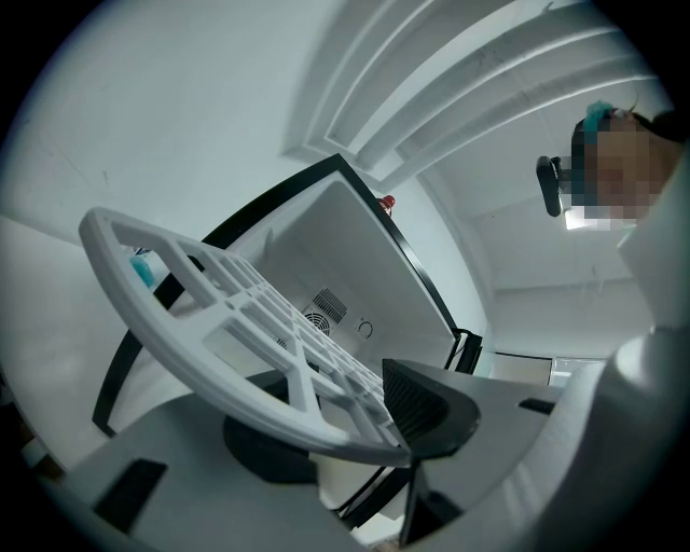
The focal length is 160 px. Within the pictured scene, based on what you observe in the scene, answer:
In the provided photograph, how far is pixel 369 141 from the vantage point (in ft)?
2.473

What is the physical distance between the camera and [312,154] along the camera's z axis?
2.301 ft

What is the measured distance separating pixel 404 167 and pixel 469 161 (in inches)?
50.58

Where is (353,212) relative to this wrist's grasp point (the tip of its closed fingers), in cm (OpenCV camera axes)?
(-0.2, -13.5, 8.6)

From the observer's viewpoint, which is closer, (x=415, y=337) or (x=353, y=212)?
(x=353, y=212)

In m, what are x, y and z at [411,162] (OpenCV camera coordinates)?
(0.331, -0.613, 0.721)

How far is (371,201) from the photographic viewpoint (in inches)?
7.42

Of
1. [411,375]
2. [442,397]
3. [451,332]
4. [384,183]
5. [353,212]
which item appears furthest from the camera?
[384,183]

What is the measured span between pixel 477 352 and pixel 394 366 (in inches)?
11.91

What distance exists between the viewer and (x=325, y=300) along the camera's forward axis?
1.133 feet

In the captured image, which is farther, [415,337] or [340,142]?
[340,142]

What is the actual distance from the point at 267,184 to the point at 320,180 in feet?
1.890

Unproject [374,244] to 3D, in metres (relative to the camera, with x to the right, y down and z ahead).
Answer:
(0.036, -0.046, 0.219)

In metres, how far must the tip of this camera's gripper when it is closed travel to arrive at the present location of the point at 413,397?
0.052

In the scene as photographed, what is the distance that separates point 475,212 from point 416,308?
2.146 meters

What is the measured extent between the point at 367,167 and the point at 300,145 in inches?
16.33

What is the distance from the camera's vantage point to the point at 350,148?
859mm

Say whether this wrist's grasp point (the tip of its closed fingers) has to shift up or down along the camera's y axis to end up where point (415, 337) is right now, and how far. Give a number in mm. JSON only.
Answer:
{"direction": "down", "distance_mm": 80}

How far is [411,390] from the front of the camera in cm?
6.6

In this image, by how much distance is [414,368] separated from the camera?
0.076 meters

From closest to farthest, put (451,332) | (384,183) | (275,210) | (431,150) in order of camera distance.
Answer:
(275,210) → (451,332) → (431,150) → (384,183)

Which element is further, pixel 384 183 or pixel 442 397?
pixel 384 183

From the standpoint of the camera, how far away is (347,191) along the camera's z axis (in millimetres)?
175

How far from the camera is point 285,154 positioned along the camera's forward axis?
61.9 cm

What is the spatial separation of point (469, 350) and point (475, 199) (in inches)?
81.59

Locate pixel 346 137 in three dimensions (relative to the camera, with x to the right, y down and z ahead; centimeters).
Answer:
(-1.2, -84.5, 79.6)

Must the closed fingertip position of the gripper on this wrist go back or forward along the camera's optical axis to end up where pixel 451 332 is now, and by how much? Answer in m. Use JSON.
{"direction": "forward", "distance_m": 0.163}
